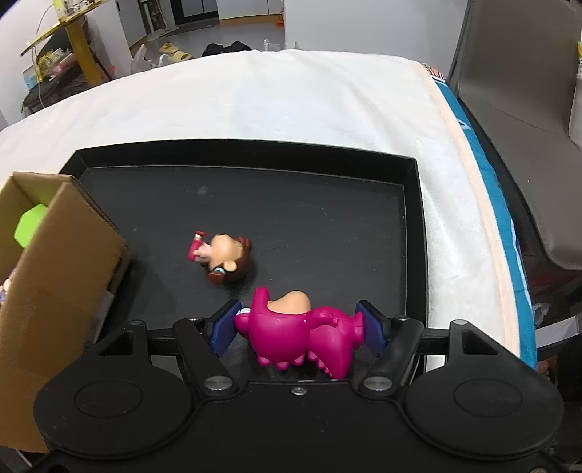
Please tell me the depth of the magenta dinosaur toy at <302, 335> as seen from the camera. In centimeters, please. 11 centimeters
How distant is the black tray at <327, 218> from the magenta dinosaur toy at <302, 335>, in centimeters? 13 centimeters
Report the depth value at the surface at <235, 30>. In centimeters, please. 173 centimeters
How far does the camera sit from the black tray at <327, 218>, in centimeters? 22 centimeters
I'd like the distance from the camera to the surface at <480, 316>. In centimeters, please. 16 centimeters
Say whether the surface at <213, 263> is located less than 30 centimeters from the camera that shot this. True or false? True
